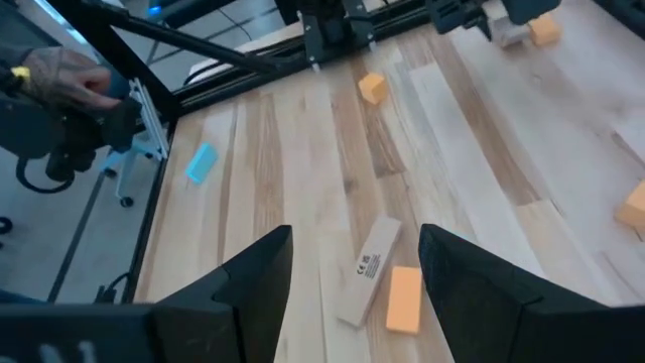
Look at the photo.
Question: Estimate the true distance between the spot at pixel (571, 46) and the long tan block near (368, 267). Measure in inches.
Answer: 16.0 inches

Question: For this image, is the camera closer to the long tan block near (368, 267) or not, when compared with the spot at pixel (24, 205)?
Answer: Yep

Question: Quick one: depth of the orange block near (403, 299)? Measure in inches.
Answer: 12.5 inches

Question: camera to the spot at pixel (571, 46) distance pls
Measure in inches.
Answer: 17.1 inches

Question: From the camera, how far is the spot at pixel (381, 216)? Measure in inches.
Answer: 14.8 inches

